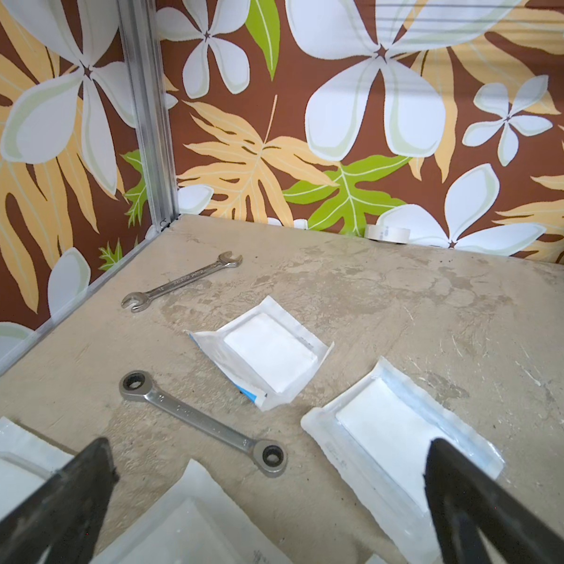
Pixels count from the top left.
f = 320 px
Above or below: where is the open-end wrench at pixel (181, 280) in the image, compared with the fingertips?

Above

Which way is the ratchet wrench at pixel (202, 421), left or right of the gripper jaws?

Left

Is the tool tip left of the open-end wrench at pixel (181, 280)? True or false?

False

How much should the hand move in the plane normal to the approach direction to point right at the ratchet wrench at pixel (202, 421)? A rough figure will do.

0.05 m to the left, 0.10 m down

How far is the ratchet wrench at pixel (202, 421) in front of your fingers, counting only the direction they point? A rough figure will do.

0.10 m

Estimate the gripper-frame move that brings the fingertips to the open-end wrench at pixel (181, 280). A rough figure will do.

0.10 m to the left, 0.08 m down, 0.26 m forward

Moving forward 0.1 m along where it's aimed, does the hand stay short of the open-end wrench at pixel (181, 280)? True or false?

True

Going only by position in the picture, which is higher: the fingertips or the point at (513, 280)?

The point at (513, 280)

